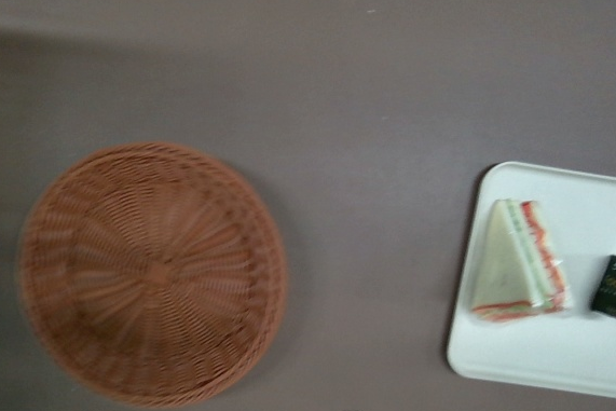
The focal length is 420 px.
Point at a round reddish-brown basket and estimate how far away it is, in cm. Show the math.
Pixel: (152, 258)
Endpoints: (78, 163), (227, 386)
Span in the image = √((227 − 78)² + (386 − 163)²) = 268 px
Actual span ≈ 29.0 cm
Depth = focal length × actual span / span in the image = 420 × 29.0 / 268 = 45.4 cm
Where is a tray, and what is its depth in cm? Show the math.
Pixel: (572, 352)
Endpoints: (533, 385), (563, 170)
Span in the image = √((563 − 533)² + (385 − 170)²) = 217 px
Actual span ≈ 26.8 cm
Depth = focal length × actual span / span in the image = 420 × 26.8 / 217 = 51.9 cm
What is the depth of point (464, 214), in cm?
50.3
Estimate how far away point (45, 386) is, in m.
0.526
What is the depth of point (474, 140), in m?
0.493
